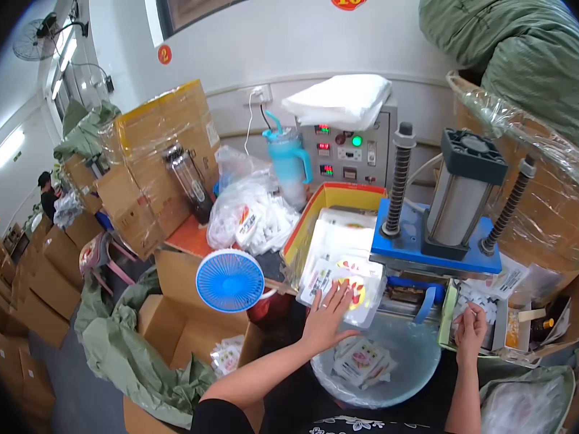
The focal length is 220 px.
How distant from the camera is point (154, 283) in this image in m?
1.192

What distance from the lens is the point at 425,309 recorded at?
0.403 m

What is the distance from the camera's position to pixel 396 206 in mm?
288

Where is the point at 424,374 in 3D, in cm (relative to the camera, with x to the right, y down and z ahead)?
(35.9, 43.0, 40.2)

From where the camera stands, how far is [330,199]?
0.714m

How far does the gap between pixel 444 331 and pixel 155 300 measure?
112.6 cm

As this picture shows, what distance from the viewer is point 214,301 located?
49.7cm

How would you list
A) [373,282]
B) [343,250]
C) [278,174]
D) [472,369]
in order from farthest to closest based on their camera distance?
[278,174] > [343,250] > [373,282] > [472,369]

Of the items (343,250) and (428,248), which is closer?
(428,248)

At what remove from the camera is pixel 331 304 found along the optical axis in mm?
464

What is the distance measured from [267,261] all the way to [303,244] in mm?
116

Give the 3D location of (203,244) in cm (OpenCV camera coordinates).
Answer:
(-30.3, 9.7, 74.0)

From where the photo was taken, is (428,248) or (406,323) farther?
(406,323)

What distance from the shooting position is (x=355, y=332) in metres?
0.438

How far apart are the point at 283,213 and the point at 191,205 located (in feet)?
1.160

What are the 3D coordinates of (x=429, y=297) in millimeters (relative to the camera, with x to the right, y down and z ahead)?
(305, 177, 392)

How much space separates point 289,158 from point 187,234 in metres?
0.484

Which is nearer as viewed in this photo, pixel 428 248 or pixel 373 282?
pixel 428 248

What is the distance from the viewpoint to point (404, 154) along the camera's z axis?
232 millimetres

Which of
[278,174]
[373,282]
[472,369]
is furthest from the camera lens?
[278,174]

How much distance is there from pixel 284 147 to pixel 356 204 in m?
0.286

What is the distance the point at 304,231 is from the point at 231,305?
0.930 ft

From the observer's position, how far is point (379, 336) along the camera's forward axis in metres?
0.658
